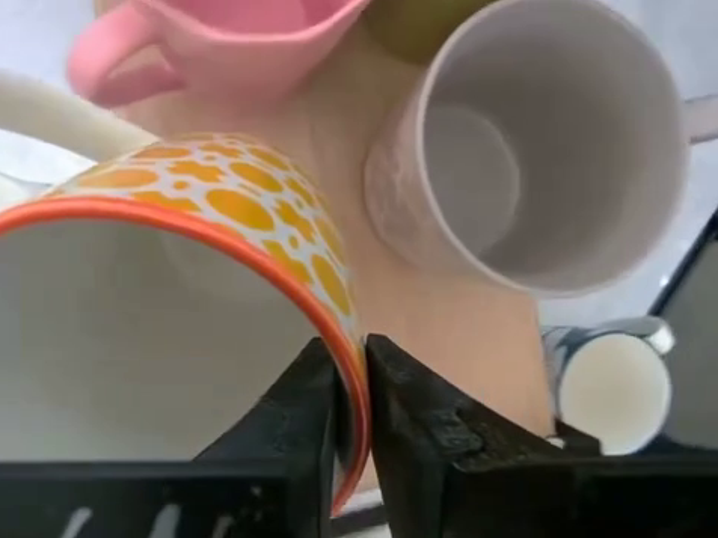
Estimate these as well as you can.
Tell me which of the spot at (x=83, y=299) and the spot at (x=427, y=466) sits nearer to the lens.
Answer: It's the spot at (x=427, y=466).
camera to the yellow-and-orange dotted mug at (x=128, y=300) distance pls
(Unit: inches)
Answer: The camera is 5.7 inches from the yellow-and-orange dotted mug at (x=128, y=300).
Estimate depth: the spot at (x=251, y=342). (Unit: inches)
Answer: Approximately 6.2 inches.
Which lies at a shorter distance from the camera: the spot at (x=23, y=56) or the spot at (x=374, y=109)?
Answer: The spot at (x=374, y=109).
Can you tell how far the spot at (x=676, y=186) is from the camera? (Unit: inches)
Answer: 7.4 inches.
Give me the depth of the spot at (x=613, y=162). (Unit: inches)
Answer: The camera is 8.1 inches from the spot at (x=613, y=162).
